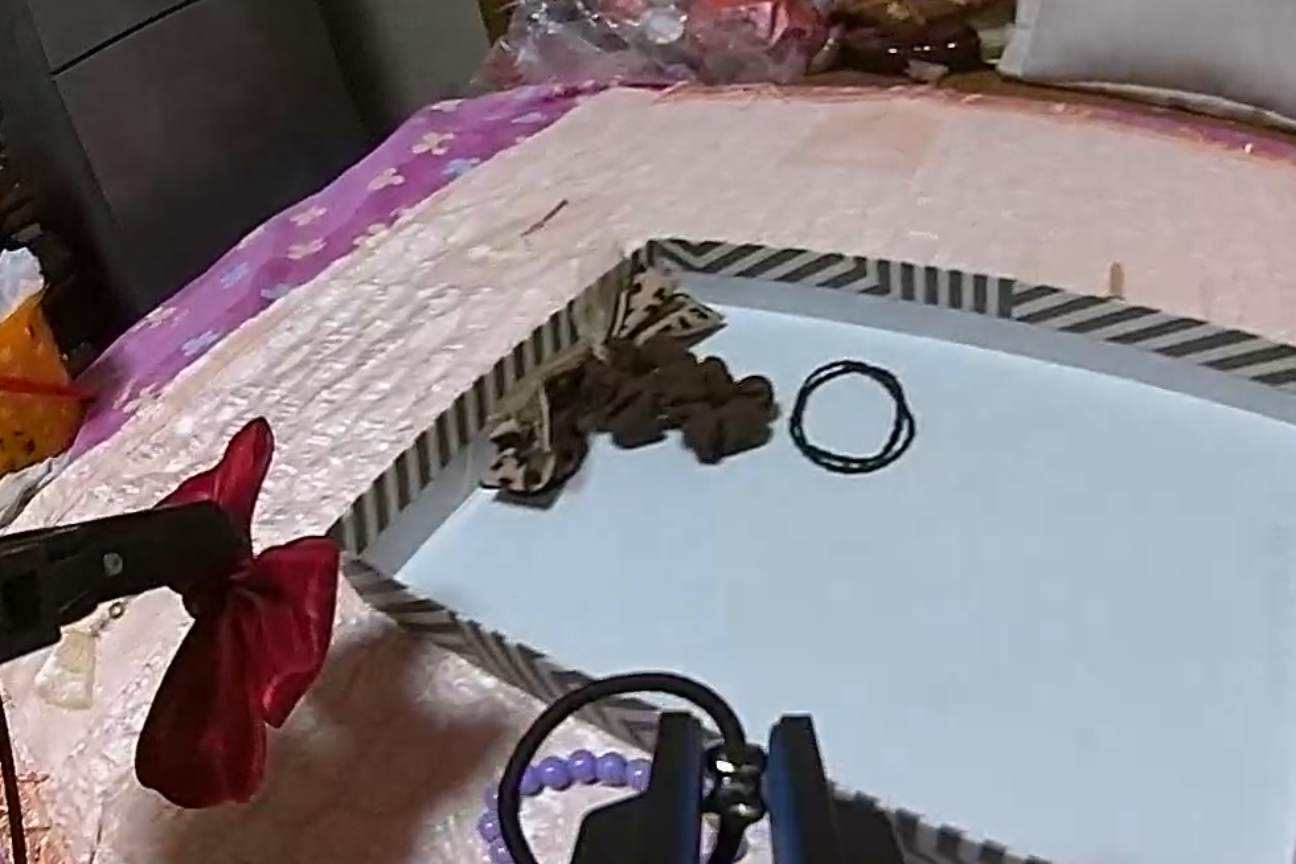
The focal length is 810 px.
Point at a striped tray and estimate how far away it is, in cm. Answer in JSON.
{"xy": [1188, 356], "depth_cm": 27.8}
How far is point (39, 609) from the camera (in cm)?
10.4
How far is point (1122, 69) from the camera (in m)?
0.687
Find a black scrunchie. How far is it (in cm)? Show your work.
Location: (841, 368)
Endpoints: (790, 416), (914, 416)
Size in pixels = 914 - 790 = 124 px
Physical size ≈ 5.0 cm
Depth = focal length * physical size / size in pixels = 810 * 5.0 / 124 = 32.7 cm
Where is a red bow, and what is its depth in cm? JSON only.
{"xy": [254, 650], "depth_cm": 16.8}
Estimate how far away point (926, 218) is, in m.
0.444
